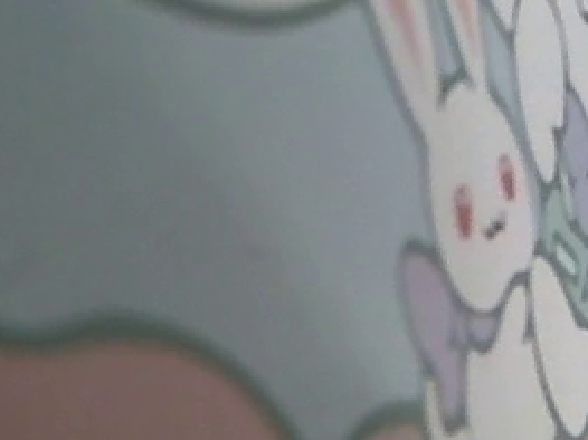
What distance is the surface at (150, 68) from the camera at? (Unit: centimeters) 5.4 centimeters.
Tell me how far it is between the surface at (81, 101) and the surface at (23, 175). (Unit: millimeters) 6 millimeters.
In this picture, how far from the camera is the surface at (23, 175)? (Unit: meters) 0.046 meters.
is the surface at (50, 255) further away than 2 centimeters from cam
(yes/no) Yes.
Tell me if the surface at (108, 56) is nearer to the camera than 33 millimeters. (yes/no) No.
